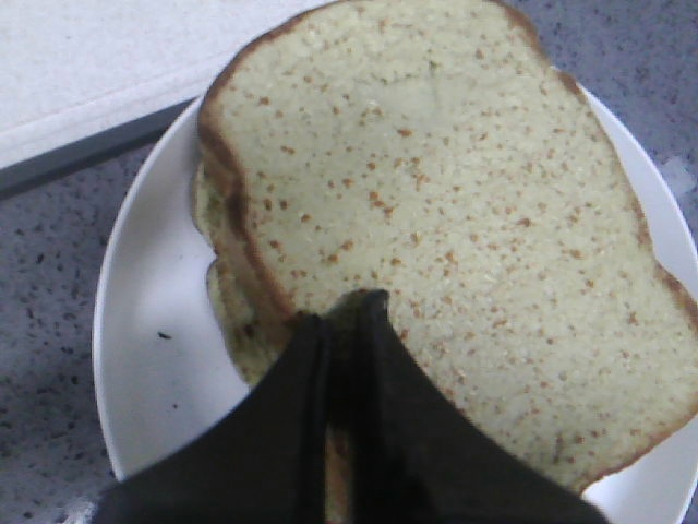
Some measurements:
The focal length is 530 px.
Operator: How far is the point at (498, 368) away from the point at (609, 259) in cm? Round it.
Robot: 4
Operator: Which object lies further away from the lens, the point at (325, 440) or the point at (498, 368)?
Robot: point at (498, 368)
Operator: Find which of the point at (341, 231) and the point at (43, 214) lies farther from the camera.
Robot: point at (43, 214)
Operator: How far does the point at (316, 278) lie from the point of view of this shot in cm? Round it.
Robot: 12
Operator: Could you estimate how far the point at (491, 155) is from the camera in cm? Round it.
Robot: 14
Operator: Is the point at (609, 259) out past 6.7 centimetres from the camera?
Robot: yes
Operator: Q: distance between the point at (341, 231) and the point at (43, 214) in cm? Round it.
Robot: 9
